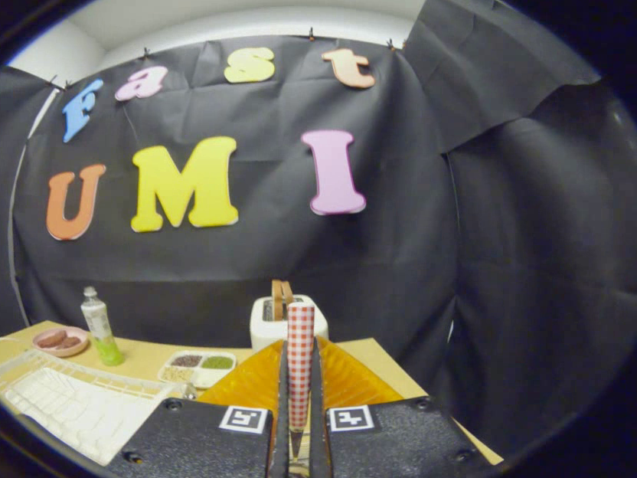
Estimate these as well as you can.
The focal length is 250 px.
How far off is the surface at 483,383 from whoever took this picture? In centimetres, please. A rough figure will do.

50 cm.

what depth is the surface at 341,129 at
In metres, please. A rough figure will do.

0.72 m.

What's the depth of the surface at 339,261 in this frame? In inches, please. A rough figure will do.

28 in.

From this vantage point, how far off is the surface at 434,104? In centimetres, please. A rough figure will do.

72 cm.

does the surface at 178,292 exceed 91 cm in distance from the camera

Nope.

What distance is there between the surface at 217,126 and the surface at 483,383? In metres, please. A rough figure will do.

1.26 m.

